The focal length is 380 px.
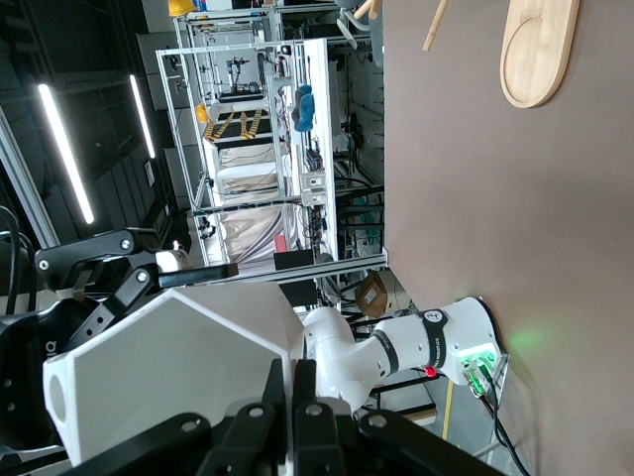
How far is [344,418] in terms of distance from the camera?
0.393 ft

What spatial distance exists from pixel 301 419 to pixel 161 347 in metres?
0.093

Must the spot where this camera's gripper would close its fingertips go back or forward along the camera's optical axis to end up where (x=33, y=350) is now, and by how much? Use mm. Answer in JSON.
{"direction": "forward", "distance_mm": 80}

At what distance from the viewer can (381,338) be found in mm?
824

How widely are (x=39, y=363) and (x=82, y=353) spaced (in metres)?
0.127

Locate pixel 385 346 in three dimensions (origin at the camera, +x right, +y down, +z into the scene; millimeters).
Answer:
(141, 227, 812)

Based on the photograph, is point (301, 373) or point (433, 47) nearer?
point (301, 373)

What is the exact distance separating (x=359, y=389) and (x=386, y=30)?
1054 mm

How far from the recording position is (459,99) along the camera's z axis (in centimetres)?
83.9

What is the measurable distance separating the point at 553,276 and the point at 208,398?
0.635 m

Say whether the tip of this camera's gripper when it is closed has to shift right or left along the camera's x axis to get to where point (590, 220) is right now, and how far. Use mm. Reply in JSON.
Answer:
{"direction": "right", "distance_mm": 400}

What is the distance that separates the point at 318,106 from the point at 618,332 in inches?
96.44

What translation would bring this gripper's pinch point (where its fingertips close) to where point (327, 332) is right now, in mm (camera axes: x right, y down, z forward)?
(28, 147, 689)

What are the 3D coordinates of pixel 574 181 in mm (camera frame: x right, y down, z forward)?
(378, -85, 563)

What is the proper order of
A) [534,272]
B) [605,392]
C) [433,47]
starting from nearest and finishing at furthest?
[605,392]
[534,272]
[433,47]

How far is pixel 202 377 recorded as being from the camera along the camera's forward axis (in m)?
0.187

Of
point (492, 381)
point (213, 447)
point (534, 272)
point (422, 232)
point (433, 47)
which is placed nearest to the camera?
point (213, 447)

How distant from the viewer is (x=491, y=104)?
730 millimetres

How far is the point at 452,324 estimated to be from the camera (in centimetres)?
83.9

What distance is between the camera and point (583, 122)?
53.0 centimetres

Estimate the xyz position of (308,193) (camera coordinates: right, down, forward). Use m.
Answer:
(-0.086, -0.357, 3.005)

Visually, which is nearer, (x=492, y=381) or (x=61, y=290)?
(x=61, y=290)

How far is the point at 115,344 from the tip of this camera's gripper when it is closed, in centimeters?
7.9

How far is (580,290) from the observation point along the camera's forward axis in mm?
585

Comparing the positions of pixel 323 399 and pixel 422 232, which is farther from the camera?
pixel 422 232

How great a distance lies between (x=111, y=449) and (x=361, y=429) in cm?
6.7

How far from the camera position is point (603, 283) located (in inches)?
21.26
